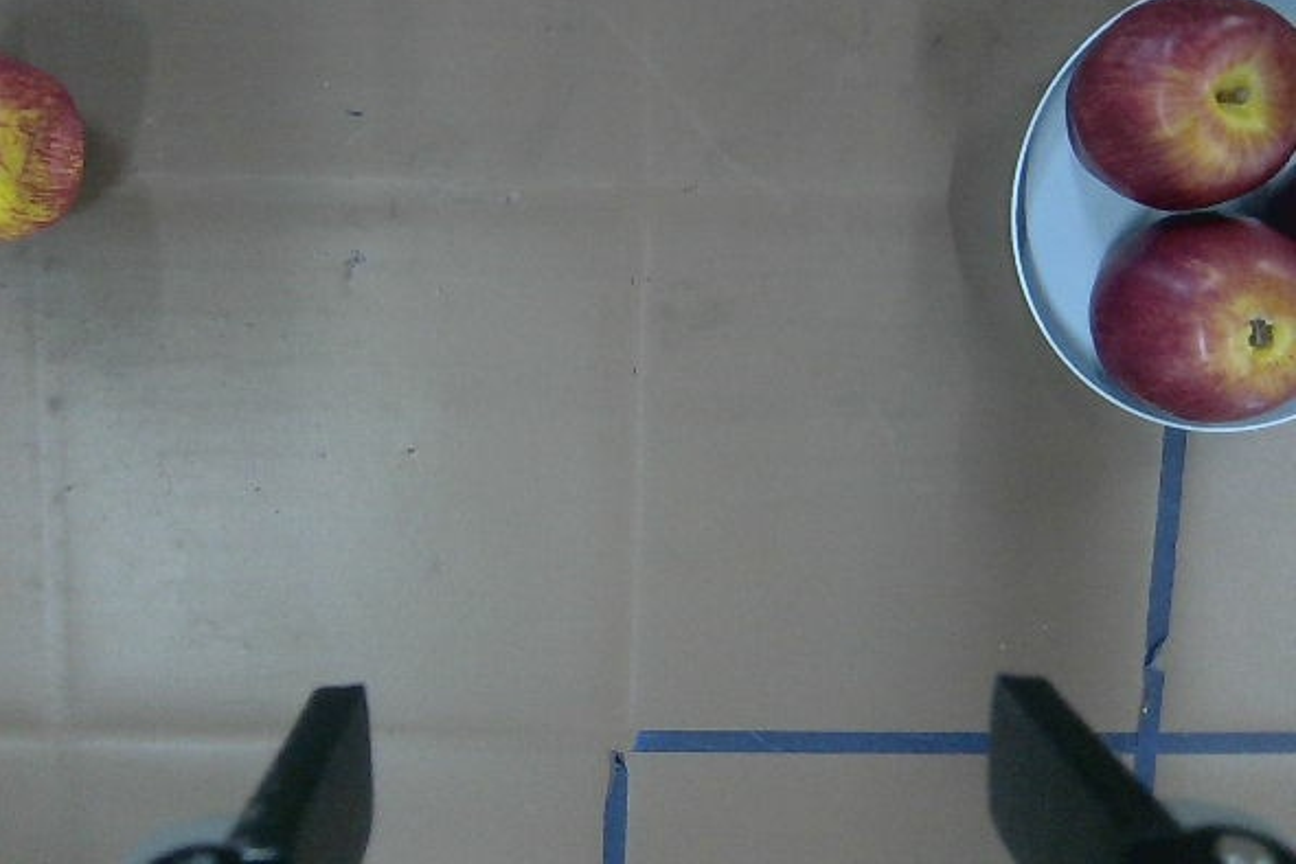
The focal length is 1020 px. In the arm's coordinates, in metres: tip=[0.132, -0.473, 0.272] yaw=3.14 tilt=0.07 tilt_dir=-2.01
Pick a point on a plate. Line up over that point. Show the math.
Plate: at (1069, 218)
Going straight down, the gripper lands at: (615, 450)
Error right in the image ≈ 0.188 m
Error up in the image ≈ 0.093 m
Image right, in the arm's axes = (cos(yaw), sin(yaw)) = (cos(3.14), sin(3.14)) = (-1.000, 0.002)
Image up, in the arm's axes = (-sin(yaw), cos(yaw)) = (-0.002, -1.000)
Move = error right · image right + error up · image up = 0.188 · (-1.000, 0.002) + 0.093 · (-0.002, -1.000) = (-0.188, -0.093) m
Goal = tip + move = (0.132, -0.473) + (-0.188, -0.093) = (-0.056, -0.566) m
Length of the move = √((-0.188)² + (-0.093)²) = 0.210 m
Lined up before the move (within 0.02 m)? 0.210 ≥ 0.02, so no
